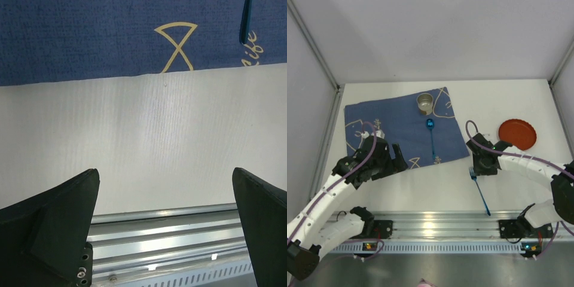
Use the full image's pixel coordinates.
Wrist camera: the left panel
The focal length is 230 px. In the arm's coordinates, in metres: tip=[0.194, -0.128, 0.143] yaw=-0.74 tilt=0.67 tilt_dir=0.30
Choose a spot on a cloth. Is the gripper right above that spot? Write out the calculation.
Cloth: at (118, 36)
Where the gripper would land: (123, 128)
Error right in the picture: about -0.001 m
Error up in the picture: about 0.096 m
Picture right, in the arm's axes = (cos(yaw), sin(yaw)) = (cos(-0.74), sin(-0.74)) = (0.738, -0.674)
Picture up, in the arm's axes = (-sin(yaw), cos(yaw)) = (0.674, 0.738)
Move = error right * picture right + error up * picture up = -0.001 * (0.738, -0.674) + 0.096 * (0.674, 0.738) = (0.064, 0.072) m
Goal = tip + move = (0.194, -0.128) + (0.064, 0.072) = (0.258, -0.056) m
Length of the move = sqrt(0.064^2 + 0.072^2) = 0.096 m
Lined up (within 0.02 m)? 0.096 >= 0.02, so no
